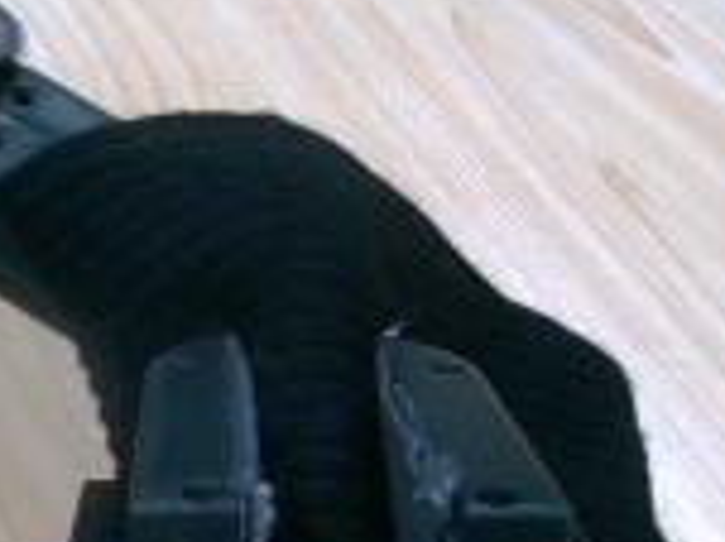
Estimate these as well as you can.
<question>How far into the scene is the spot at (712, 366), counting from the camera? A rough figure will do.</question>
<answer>roughly 29 cm</answer>
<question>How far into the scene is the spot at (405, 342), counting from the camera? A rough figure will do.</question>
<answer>roughly 10 cm</answer>
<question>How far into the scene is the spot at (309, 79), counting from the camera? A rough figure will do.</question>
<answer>roughly 37 cm</answer>
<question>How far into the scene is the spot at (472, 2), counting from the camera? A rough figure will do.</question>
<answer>roughly 40 cm</answer>
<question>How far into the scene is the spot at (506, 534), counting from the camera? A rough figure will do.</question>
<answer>roughly 7 cm</answer>
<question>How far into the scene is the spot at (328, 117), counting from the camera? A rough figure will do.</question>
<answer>roughly 35 cm</answer>
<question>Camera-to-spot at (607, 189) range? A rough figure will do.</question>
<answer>roughly 34 cm</answer>
